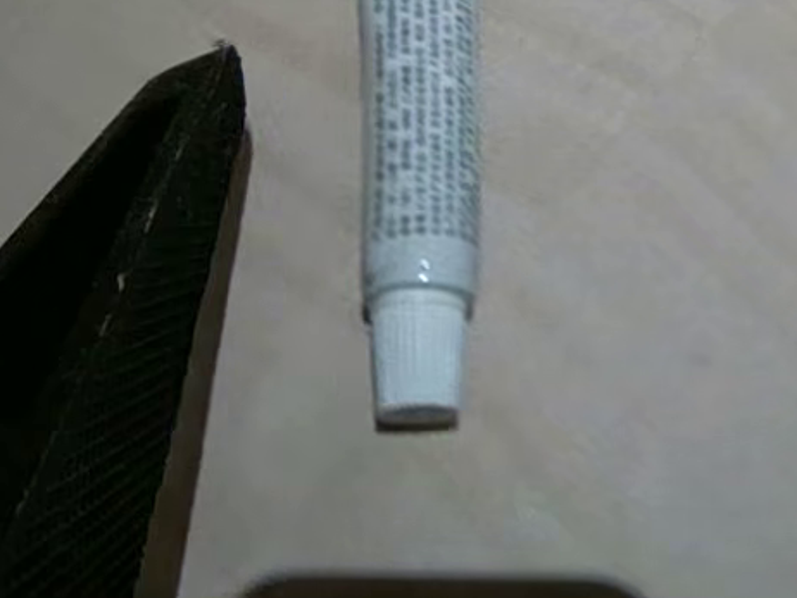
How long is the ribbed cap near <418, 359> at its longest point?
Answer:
0.014m
